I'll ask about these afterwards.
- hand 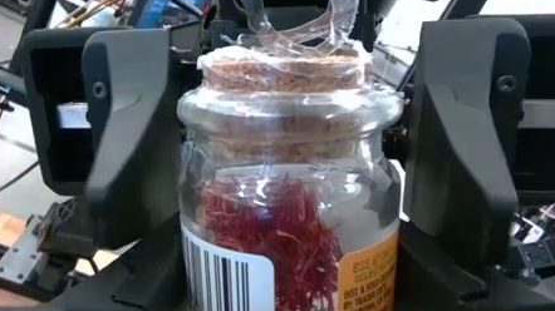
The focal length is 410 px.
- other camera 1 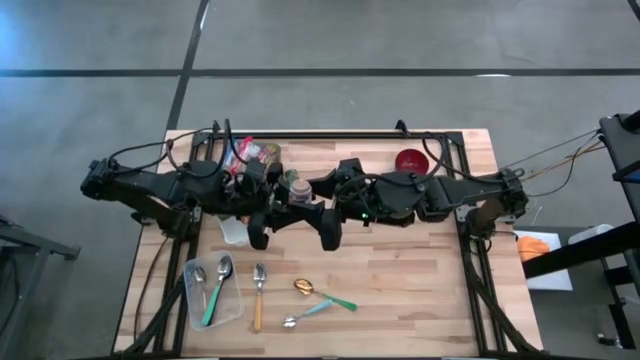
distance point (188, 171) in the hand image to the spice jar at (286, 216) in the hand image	1.9 centimeters
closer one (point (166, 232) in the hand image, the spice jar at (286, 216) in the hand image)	the spice jar at (286, 216) in the hand image
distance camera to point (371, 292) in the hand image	7.0 centimeters
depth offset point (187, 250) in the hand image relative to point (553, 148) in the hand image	-6.7 centimeters
